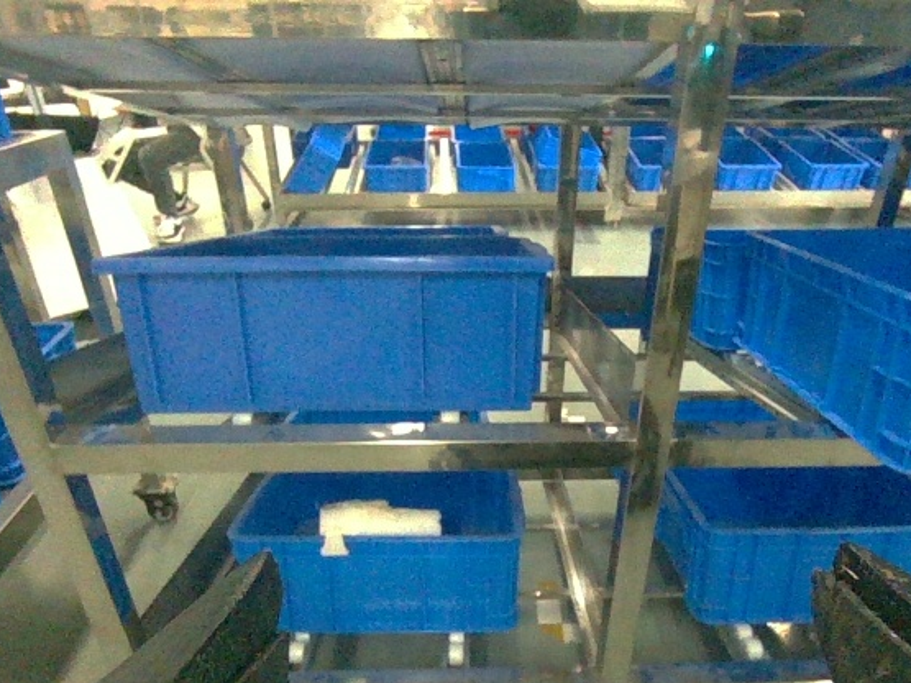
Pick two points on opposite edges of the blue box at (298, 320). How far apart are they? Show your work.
Real span ≈ 44.1 cm
Opposite edges: (123, 320), (540, 320)
Span in the image = 540 - 123 = 417 px
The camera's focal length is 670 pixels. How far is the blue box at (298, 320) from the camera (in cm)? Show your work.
Depth = focal length · real span / span in the image = 670 · 44.1 / 417 = 70.9 cm
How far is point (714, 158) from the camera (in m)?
0.571
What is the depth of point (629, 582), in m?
0.812
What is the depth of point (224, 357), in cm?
70.7
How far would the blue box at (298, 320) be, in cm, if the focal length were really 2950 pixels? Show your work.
Depth = focal length · real span / span in the image = 2950 · 44.1 / 417 = 312.0 cm
